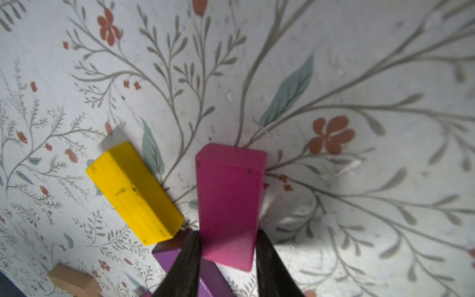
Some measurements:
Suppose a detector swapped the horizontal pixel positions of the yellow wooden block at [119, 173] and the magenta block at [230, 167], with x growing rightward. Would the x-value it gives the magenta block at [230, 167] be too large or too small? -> too small
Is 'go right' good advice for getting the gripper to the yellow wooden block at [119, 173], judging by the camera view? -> no
